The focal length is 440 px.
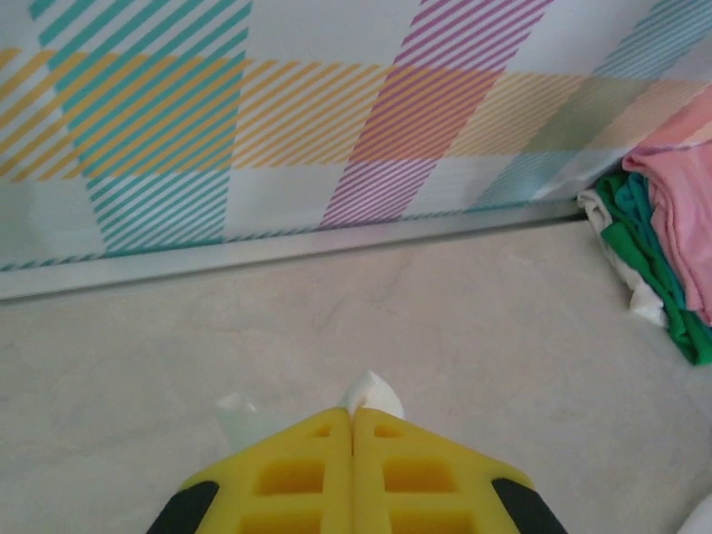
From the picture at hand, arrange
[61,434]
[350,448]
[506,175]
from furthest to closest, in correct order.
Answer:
[506,175], [61,434], [350,448]

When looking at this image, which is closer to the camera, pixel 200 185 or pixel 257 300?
pixel 200 185

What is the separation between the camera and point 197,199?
0.31 meters

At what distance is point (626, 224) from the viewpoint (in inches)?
19.20

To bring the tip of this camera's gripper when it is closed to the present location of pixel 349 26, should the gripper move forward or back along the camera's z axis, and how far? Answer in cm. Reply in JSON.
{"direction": "forward", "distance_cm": 13.3}

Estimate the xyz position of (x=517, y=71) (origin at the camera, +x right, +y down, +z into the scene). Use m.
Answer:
(0.116, -0.136, 0.300)

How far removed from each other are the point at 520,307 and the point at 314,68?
0.30 meters

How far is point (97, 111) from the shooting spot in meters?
0.22

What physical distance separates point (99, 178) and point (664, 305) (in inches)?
20.98

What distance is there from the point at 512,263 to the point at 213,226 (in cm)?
29.2

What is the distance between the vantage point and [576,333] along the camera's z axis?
1.410 feet

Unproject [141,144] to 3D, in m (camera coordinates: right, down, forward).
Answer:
(-0.120, -0.072, 0.250)

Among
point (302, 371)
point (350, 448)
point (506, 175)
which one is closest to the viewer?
point (350, 448)

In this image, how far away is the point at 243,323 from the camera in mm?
329

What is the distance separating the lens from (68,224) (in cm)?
28.8

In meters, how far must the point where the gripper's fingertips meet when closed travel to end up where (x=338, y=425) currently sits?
0.01

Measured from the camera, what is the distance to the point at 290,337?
33.6 centimetres

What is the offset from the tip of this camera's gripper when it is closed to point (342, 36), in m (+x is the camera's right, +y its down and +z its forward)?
(-0.005, -0.158, 0.136)

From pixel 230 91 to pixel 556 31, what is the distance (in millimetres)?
208

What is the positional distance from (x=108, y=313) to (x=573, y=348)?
404mm

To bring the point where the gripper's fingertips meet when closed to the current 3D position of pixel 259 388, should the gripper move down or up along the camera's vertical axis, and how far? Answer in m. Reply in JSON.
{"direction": "down", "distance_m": 0.050}

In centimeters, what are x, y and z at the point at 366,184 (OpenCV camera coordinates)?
(1.4, -7.1, 36.6)

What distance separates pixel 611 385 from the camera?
413 mm

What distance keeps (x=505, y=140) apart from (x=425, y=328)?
17.6 centimetres

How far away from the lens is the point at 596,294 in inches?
18.24

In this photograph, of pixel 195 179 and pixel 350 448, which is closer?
pixel 350 448
